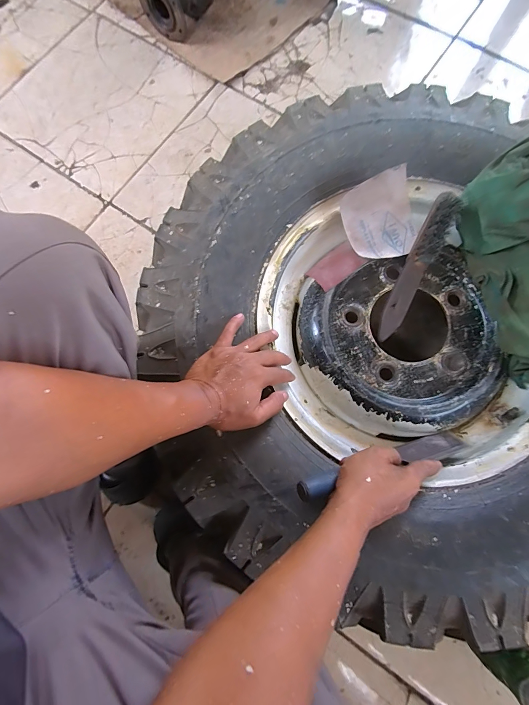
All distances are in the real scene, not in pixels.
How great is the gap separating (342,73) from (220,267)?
2.269 ft

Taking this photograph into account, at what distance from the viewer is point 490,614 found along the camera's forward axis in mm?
370

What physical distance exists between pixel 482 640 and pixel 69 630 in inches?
16.41

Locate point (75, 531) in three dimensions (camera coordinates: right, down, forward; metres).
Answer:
(-0.158, 0.149, 0.276)

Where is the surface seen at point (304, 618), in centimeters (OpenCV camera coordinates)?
(2.9, 19.3, 24.0)

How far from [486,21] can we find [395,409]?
1.434m

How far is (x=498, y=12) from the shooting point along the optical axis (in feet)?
3.602

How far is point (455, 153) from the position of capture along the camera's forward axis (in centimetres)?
49.0

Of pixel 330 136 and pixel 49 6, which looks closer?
pixel 330 136

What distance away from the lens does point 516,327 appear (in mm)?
431

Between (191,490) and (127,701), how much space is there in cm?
19.3

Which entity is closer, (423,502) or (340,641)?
(423,502)

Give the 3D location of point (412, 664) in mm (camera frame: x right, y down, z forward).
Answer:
(239, 503, 532)

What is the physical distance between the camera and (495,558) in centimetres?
37.0

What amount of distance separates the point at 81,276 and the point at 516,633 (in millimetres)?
564

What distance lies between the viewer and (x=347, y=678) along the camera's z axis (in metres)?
0.532

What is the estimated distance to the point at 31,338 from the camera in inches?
9.10

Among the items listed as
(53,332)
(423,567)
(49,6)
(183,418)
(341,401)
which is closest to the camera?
(53,332)

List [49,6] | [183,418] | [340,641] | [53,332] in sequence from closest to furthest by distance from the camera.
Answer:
[53,332], [183,418], [340,641], [49,6]

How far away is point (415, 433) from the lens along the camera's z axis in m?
0.462

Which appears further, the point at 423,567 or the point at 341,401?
the point at 341,401

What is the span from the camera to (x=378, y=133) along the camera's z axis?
1.613 ft

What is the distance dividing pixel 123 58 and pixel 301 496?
1057 mm
